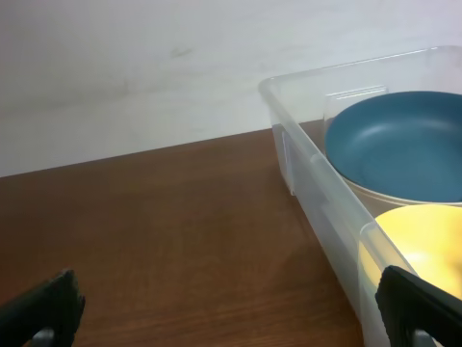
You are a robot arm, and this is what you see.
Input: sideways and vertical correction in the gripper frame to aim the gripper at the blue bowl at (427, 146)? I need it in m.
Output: 0.245 right and 0.068 down
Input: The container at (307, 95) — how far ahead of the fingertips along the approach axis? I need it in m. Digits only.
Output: 0.373
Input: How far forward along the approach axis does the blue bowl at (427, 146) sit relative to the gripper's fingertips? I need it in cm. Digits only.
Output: 29.6
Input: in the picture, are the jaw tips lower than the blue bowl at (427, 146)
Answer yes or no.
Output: Yes.
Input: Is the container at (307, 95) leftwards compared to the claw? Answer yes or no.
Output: No.
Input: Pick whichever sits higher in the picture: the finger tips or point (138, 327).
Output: The finger tips.
